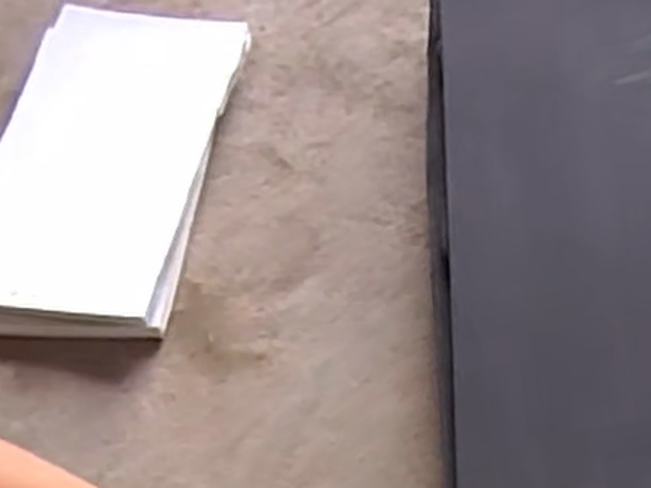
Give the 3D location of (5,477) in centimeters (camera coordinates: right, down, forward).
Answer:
(-10.3, 7.8, 34.8)

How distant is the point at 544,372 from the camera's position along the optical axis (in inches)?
23.13

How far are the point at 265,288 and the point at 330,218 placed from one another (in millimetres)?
74

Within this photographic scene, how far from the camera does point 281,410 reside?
66.3 cm

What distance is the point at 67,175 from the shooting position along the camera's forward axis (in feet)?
2.541

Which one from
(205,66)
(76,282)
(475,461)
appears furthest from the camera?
(205,66)

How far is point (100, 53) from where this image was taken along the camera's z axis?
33.48 inches

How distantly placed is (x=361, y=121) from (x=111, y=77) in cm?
19.4

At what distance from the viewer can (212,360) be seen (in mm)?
694

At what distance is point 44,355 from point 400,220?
0.850 ft

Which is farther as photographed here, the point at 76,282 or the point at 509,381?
the point at 76,282

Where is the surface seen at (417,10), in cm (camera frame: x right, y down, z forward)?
(8.2, -19.8, 87.7)

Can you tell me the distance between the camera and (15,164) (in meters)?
0.787

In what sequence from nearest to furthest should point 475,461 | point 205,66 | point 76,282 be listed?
point 475,461 < point 76,282 < point 205,66

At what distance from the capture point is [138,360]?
702 mm

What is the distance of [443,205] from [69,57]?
346 millimetres

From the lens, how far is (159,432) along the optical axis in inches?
26.31

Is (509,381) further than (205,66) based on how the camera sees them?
No

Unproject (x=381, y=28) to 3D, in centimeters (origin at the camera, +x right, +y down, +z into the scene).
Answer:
(5.0, -17.7, 85.3)

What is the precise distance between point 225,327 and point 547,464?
0.254 m

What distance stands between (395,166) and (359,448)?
0.782 feet

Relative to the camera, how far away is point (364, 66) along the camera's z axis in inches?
32.86
